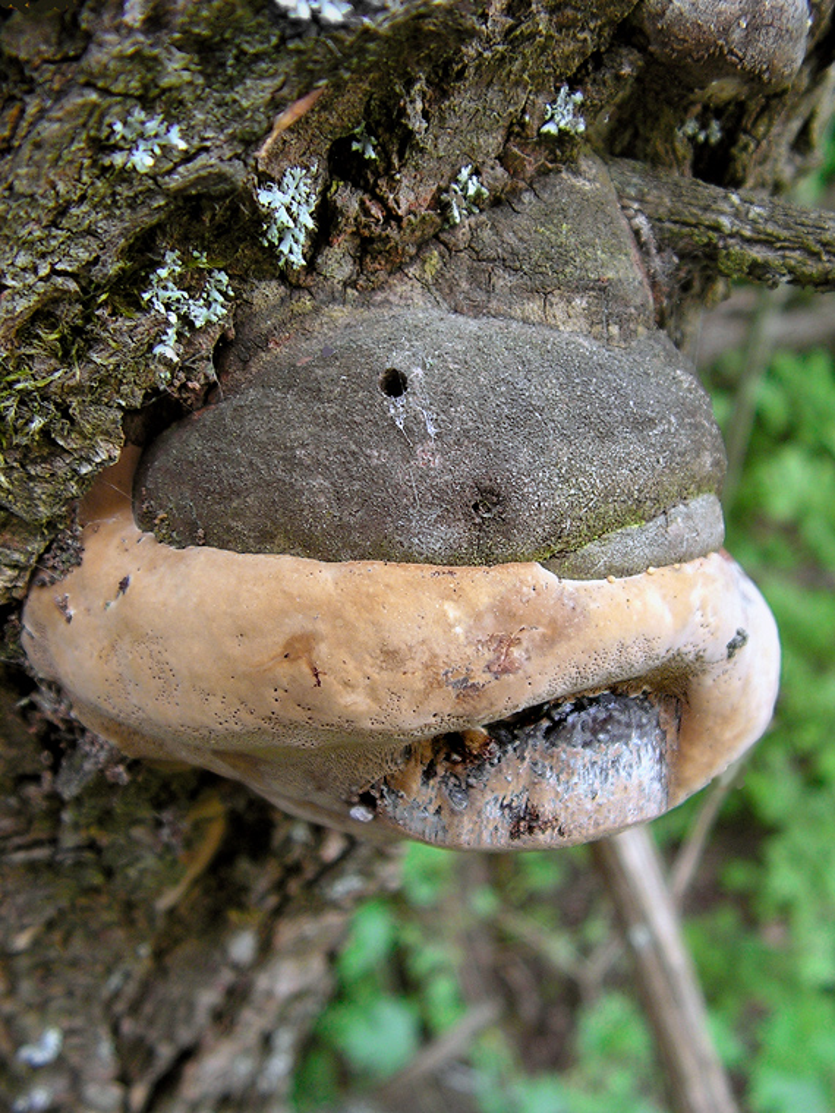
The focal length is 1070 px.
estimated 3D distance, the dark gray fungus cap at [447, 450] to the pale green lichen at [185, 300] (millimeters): 49
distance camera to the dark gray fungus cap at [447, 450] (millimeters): 161
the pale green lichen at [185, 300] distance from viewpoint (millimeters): 169
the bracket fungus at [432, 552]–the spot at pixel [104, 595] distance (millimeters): 55
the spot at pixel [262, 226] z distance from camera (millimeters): 169
